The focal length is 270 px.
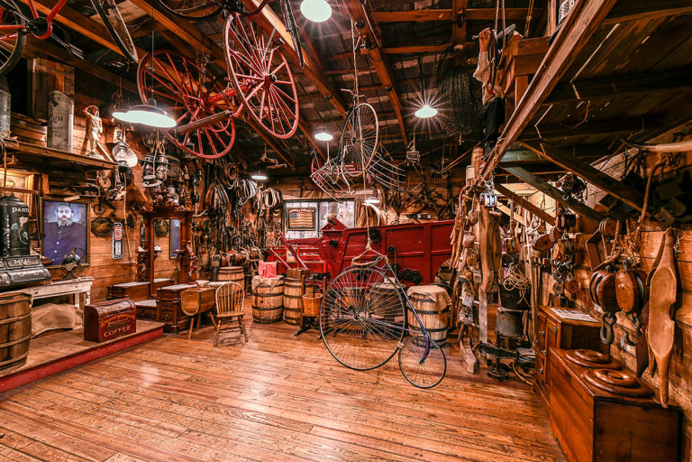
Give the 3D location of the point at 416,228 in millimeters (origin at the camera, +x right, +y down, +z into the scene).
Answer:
(1259, -40, 4785)

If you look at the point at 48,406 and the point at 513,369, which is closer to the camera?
the point at 48,406

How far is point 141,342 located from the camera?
4371 millimetres

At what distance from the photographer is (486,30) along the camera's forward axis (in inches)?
84.4

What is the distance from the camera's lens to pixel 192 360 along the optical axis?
149 inches

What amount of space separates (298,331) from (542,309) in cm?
367

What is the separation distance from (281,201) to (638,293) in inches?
384

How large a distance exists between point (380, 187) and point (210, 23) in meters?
5.66

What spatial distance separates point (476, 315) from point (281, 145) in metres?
7.57

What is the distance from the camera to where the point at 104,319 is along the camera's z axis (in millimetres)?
3900

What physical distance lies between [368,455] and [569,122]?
3024mm

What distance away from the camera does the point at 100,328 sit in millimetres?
3842

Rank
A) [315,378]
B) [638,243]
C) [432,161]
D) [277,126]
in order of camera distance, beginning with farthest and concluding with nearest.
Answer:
[432,161] > [277,126] > [315,378] > [638,243]

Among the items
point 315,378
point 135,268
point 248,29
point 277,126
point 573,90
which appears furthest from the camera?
point 277,126

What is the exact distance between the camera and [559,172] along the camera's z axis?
3.18 metres

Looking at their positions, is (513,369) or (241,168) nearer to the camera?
(513,369)

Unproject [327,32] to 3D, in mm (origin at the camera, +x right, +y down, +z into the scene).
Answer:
(-326, -3490, 4742)

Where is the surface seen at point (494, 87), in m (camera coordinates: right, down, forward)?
(1.17, -1.13, 2.12)

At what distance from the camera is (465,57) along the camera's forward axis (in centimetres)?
488

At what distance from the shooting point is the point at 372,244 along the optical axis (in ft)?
16.4

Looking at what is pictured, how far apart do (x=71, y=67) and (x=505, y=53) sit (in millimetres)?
6565

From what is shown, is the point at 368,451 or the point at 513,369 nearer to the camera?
the point at 368,451

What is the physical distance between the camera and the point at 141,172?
235 inches
